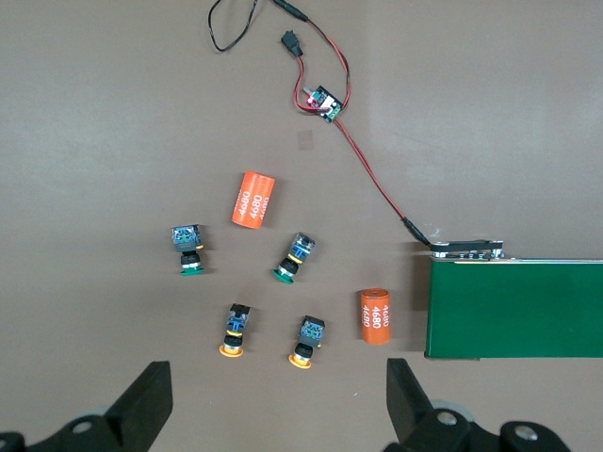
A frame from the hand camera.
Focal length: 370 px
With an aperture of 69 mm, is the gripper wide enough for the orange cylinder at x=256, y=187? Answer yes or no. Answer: Yes.
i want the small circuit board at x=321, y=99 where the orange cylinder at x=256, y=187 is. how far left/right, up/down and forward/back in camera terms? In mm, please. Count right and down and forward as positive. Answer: (-97, 138, -15)
